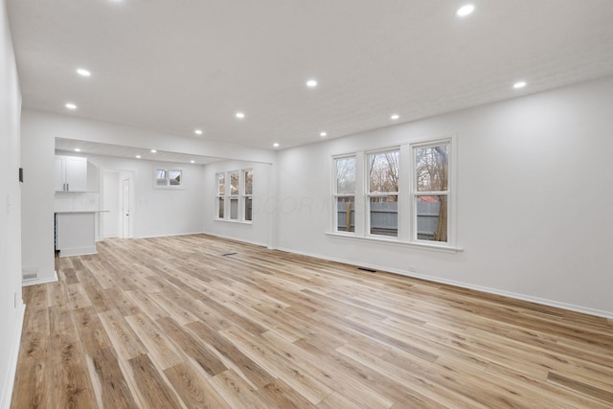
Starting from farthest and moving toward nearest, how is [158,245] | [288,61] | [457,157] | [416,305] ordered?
1. [158,245]
2. [457,157]
3. [416,305]
4. [288,61]

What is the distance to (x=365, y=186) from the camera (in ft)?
17.7

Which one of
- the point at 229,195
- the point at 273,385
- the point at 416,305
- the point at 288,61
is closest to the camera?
the point at 273,385

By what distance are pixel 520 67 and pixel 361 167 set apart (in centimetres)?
289

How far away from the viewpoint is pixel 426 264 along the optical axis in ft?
14.5

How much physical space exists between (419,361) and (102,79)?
14.0 ft

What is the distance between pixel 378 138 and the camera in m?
5.11

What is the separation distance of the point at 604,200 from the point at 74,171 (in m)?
9.60

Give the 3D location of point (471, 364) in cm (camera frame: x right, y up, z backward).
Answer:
(128, -124, -215)

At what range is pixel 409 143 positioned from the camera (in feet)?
15.3

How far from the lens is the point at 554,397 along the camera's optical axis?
1.80 meters

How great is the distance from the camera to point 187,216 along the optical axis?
389 inches

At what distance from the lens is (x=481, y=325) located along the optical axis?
2820 millimetres

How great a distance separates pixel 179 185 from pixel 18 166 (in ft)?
22.3

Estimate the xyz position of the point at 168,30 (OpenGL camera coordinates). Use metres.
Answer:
(-1.11, 1.40, -2.22)

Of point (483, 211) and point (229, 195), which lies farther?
point (229, 195)

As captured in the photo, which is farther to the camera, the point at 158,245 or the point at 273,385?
the point at 158,245

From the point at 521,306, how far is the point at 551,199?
1.35 m

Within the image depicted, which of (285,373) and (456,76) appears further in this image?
(456,76)

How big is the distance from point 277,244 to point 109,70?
5.15 m

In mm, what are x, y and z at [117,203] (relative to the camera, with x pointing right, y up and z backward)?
(-6417, 32, -9367)

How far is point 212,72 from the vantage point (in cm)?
295

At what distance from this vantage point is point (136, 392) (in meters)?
1.80
